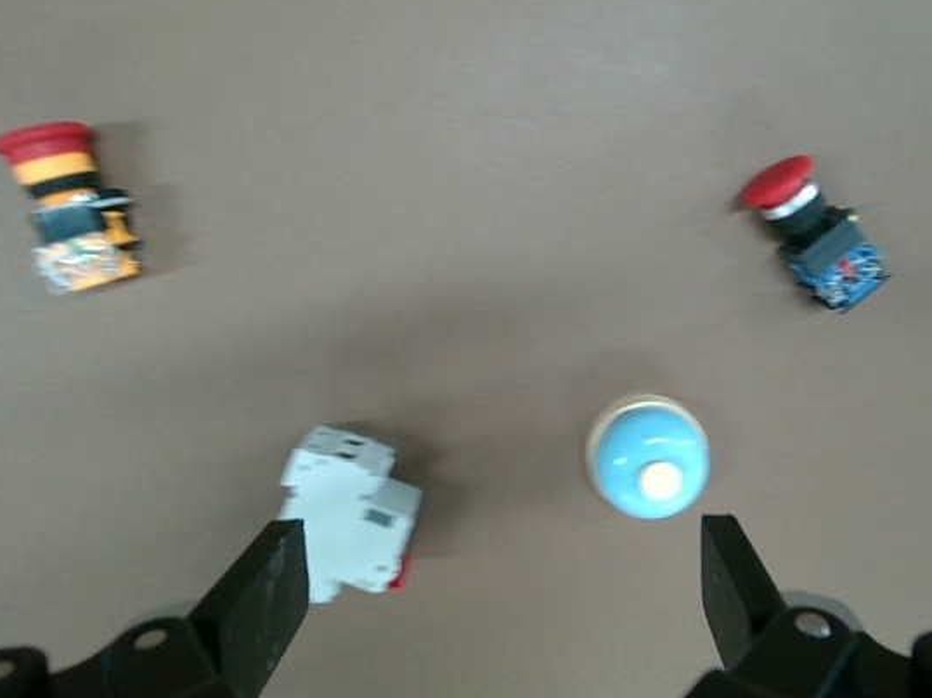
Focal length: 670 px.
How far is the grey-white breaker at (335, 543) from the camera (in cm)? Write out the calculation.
Physical size ≈ 8.4 cm
Edges: (319, 602), (366, 437)
Size in pixels = √((366 − 319)² + (602 − 437)²) = 172 px
Distance = focal length × physical size / size in pixels = 670 × 8.4 / 172 = 32.7 cm
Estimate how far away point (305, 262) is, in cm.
34.7
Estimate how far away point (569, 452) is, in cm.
37.2
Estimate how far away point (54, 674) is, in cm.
10.3
